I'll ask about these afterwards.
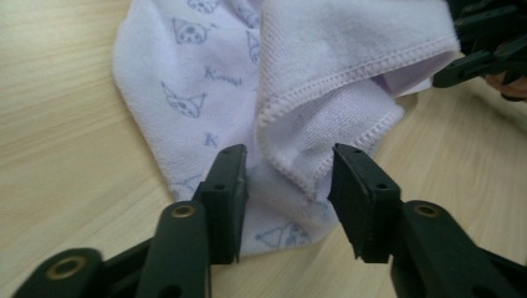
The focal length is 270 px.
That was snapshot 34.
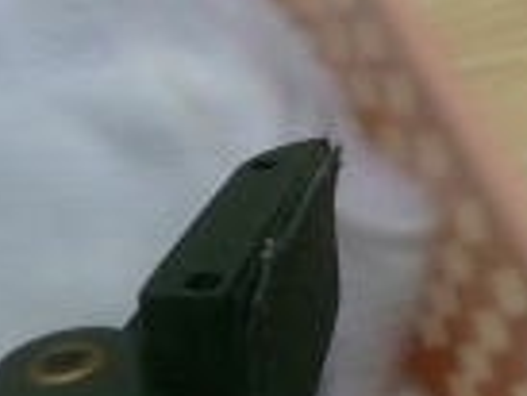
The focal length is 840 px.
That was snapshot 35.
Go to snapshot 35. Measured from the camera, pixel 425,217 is 17.7 cm away.
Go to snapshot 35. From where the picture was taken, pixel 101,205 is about 21.4 cm away.
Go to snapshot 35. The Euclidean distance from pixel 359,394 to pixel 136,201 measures 7.2 cm.
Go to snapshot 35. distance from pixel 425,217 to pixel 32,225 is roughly 9.5 cm
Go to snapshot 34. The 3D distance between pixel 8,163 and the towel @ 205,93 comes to 10.0 cm.
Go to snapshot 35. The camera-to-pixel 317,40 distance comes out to 21.5 cm.
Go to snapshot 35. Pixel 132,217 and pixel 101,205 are 0.9 cm apart.
